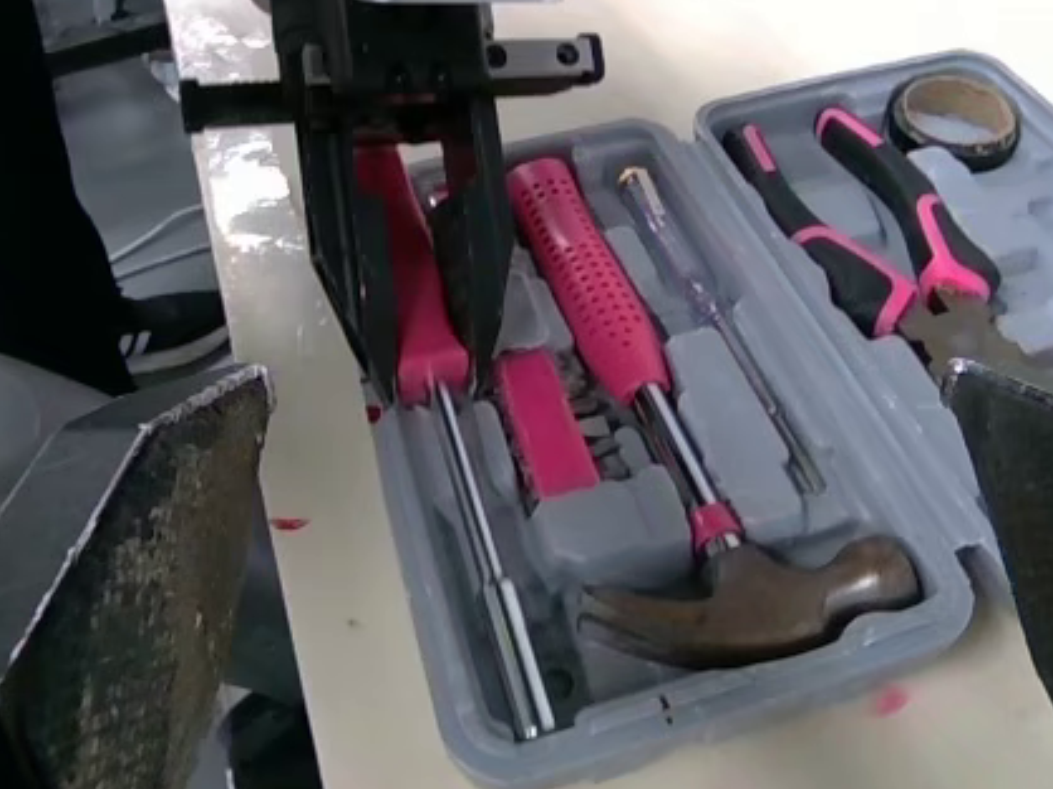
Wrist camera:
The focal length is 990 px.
The tape roll is approximately 4.2 centimeters in width.
The estimated distance from the thin screwdriver to the case is 8.2 centimeters.
Comparing the pliers with the case, the nearer to the camera is the case.
Along the camera's viewing axis, the thin screwdriver is 28.1 centimeters out.
Straight-line distance, the pliers to the tape roll: 7.8 centimeters.
The range from the camera to the tape roll is 33.9 centimeters.
